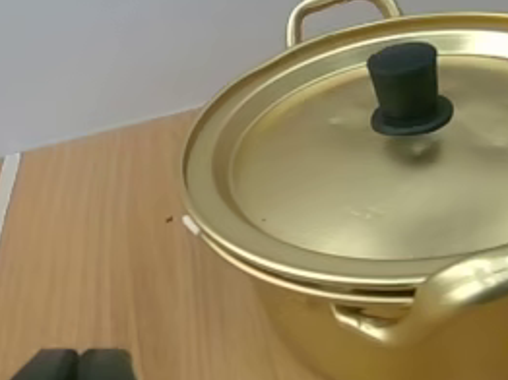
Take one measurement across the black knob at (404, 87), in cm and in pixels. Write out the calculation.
Actual size ≈ 3.2 cm
Edge pixels: (393, 43), (416, 134)
Size in pixels = √((416 − 393)² + (134 − 43)²) = 94 px
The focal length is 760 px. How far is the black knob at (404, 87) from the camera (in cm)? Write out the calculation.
Depth = focal length × actual size / size in pixels = 760 × 3.2 / 94 = 25.9 cm
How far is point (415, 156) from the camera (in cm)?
24.6
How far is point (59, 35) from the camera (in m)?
0.458
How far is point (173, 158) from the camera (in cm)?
44.2
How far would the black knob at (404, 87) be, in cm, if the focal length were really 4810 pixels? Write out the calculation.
Depth = focal length × actual size / size in pixels = 4810 × 3.2 / 94 = 163.7 cm
